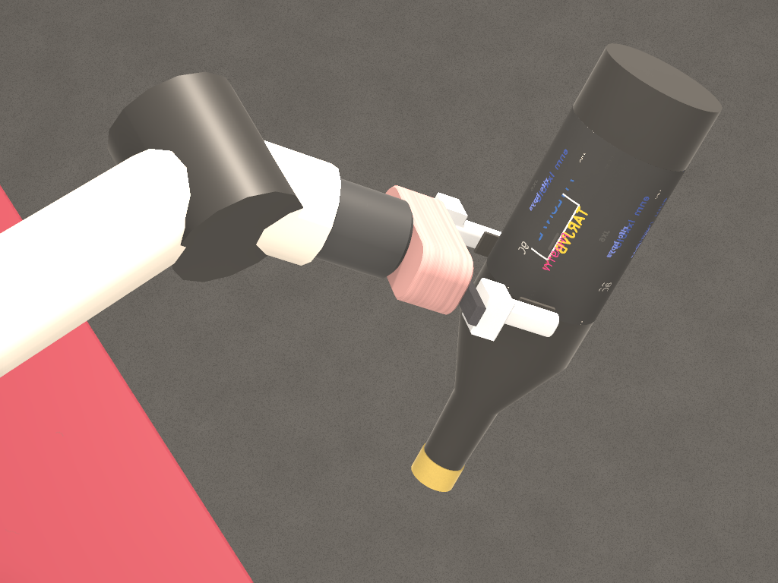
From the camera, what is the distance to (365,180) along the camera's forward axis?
2.32m

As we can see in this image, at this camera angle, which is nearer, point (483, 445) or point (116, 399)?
point (116, 399)

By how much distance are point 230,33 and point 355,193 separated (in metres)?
1.53

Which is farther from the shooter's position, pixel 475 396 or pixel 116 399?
pixel 116 399

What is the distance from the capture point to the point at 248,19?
2440 mm

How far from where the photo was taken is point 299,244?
3.039 feet

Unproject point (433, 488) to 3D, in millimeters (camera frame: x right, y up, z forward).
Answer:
(28, -126, 1060)

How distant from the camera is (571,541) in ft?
6.88

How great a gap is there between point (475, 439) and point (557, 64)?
1440 mm

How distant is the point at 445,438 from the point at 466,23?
1477 mm

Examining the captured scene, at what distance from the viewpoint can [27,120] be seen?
2.36 meters

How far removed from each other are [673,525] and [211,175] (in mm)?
1358

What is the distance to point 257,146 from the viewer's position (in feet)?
2.97

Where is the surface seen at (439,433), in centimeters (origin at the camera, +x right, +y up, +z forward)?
(3.2, -9.0, 105.0)

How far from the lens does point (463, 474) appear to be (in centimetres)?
213.6

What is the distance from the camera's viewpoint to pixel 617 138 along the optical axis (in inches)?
36.83

